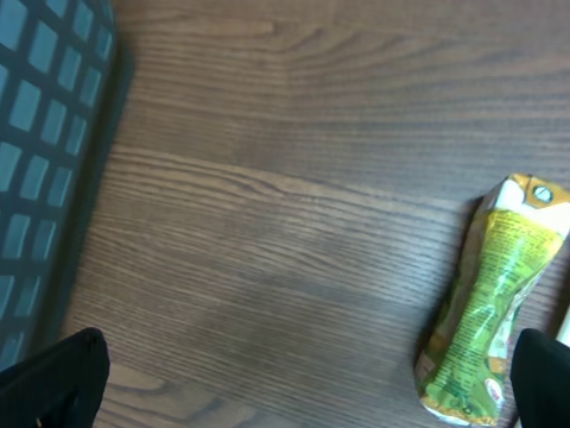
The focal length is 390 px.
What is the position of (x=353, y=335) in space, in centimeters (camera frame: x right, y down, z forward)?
(4.5, 8.0, 25.2)

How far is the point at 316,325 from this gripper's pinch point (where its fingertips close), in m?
0.170

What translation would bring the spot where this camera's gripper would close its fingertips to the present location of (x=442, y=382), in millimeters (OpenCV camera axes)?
(75, 50, 92)

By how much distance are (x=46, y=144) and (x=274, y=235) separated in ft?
0.504

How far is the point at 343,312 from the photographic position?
0.257 meters

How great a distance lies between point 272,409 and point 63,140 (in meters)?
0.222

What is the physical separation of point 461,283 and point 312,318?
0.320 feet

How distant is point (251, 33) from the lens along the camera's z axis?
31.2 cm

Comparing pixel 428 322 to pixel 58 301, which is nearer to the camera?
pixel 428 322

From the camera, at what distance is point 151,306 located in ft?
0.939

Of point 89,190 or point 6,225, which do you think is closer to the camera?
point 6,225

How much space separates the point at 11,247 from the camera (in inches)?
9.01

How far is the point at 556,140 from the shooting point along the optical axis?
0.813 ft

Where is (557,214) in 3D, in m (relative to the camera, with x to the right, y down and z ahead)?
(0.140, 0.000, 0.190)

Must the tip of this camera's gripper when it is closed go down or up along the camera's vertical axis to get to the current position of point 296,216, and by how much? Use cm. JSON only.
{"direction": "up", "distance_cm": 3.2}

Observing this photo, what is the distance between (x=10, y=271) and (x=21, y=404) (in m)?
0.195

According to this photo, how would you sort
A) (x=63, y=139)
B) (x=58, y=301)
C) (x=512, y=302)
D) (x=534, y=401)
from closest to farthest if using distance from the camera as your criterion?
1. (x=534, y=401)
2. (x=512, y=302)
3. (x=63, y=139)
4. (x=58, y=301)

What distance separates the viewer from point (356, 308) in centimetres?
25.5

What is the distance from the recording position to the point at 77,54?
251 mm

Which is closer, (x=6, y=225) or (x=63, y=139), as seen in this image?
(x=6, y=225)

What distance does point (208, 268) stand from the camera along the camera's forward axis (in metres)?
0.283

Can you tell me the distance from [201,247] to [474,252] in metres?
0.184

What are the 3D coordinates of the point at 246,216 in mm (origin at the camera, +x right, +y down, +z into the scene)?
(-28, 2, 284)

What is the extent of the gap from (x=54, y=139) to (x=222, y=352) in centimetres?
17.6

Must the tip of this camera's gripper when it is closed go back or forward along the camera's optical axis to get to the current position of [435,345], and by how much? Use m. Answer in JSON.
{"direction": "forward", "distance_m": 0.119}

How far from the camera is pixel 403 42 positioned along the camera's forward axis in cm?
28.4

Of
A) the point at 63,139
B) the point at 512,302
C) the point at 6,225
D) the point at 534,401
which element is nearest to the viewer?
the point at 534,401
